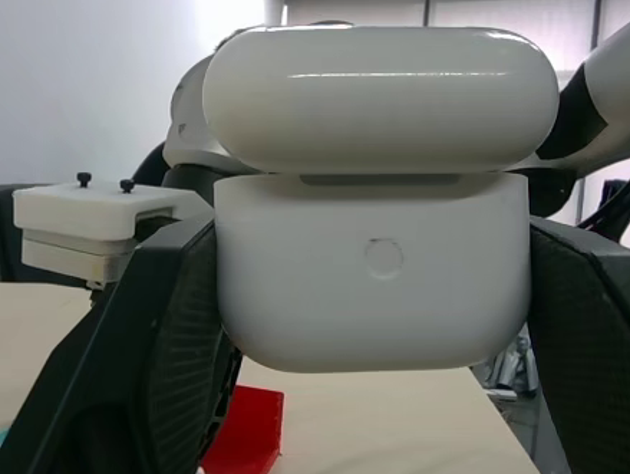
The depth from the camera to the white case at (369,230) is 8.5 centimeters.
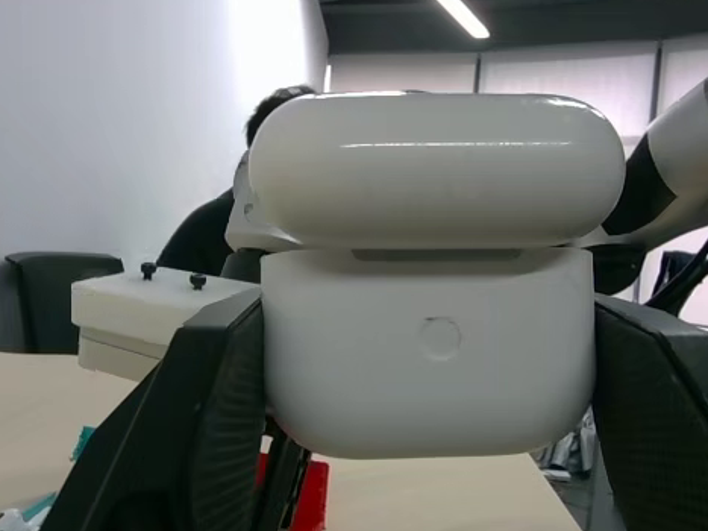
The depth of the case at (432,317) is 8.4 centimeters.
